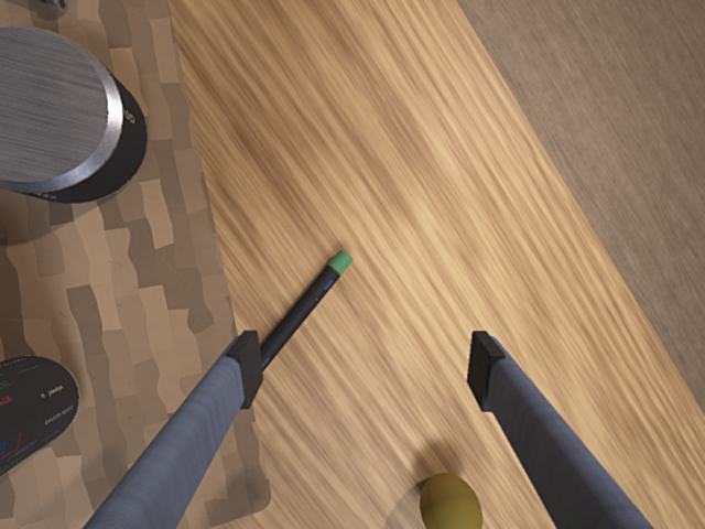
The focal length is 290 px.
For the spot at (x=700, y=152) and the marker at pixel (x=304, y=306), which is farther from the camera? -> The spot at (x=700, y=152)
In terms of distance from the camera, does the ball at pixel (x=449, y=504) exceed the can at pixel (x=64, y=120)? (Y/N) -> Y
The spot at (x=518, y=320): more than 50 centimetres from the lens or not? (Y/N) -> N
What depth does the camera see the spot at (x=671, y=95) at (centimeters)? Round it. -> 124 centimetres
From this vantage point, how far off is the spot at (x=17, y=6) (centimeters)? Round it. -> 18 centimetres
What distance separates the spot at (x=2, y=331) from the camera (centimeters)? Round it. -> 17 centimetres
